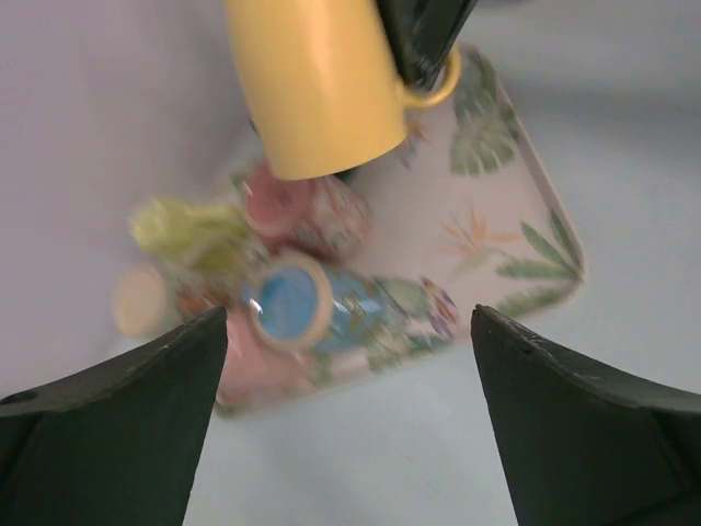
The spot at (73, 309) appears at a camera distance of 55.6 cm.
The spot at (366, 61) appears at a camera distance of 21.8 cm.
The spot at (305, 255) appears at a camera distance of 36.5 cm.
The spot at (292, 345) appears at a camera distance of 35.3 cm.
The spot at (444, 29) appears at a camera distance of 21.6 cm.
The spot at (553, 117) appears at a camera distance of 40.9 cm.
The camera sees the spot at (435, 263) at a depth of 42.9 cm.
